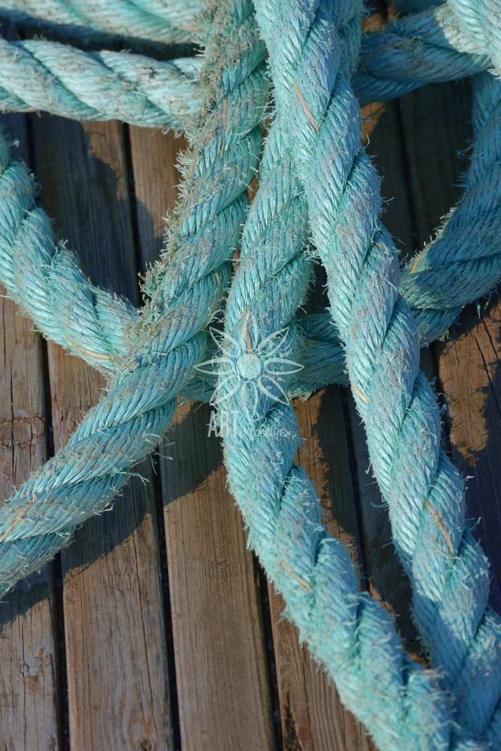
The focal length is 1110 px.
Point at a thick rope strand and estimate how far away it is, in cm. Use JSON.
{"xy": [292, 491], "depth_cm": 92.9}
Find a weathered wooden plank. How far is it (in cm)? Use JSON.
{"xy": [426, 214], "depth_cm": 114.2}
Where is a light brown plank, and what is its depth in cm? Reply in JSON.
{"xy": [153, 186], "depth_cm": 116.5}
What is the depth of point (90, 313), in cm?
103.9
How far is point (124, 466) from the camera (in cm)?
98.2
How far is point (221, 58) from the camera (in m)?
1.075
